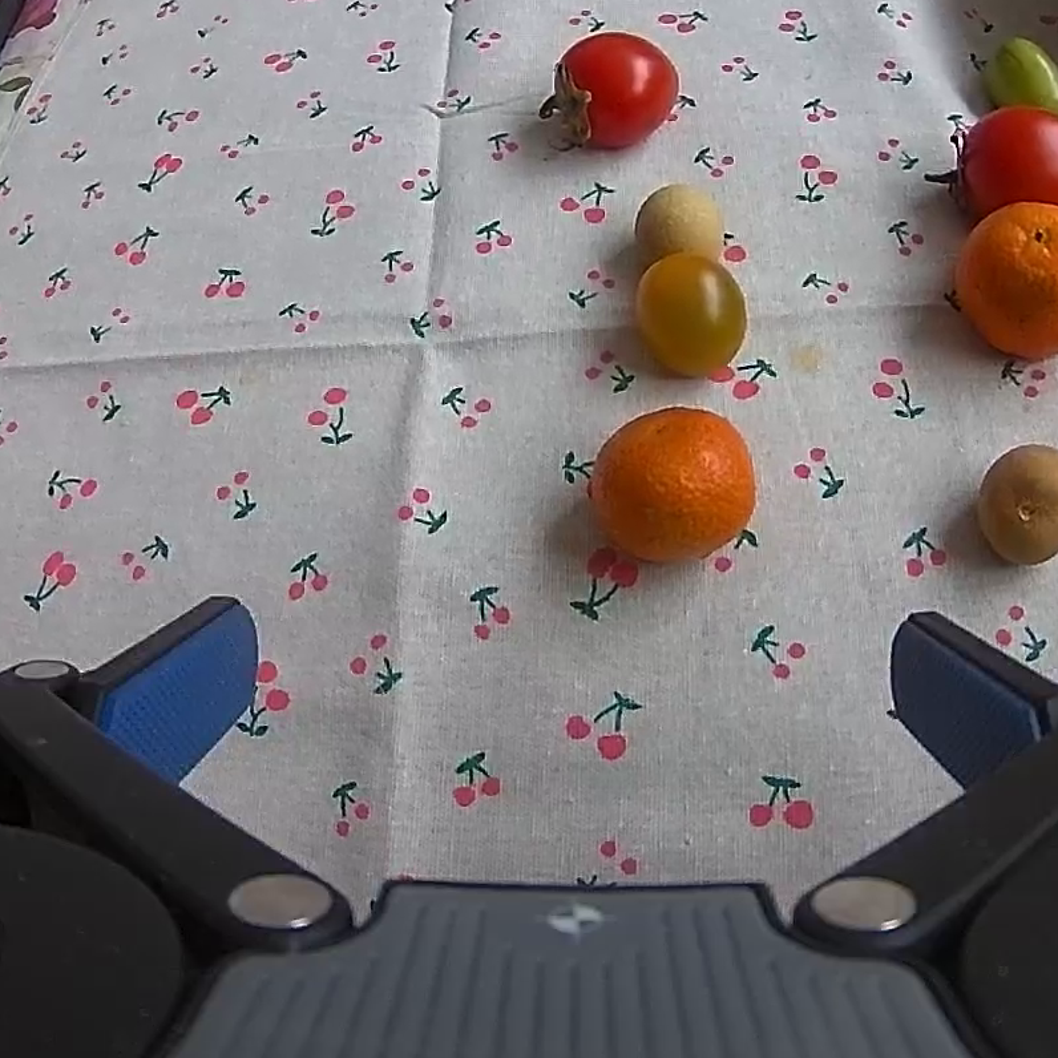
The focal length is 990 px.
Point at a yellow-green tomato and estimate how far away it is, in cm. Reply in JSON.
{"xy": [689, 309], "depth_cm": 24.9}
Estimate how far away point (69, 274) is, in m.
0.31
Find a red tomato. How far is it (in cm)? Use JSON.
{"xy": [616, 87], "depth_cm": 29.3}
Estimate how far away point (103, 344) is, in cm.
28.7
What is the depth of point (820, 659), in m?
0.22
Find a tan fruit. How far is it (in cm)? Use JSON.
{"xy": [1029, 507], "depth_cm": 21.2}
